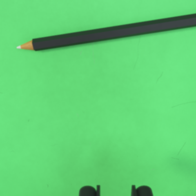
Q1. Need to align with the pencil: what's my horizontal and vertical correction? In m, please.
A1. 0.019 right and 0.068 up

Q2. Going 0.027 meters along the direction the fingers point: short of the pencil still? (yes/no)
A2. Yes.

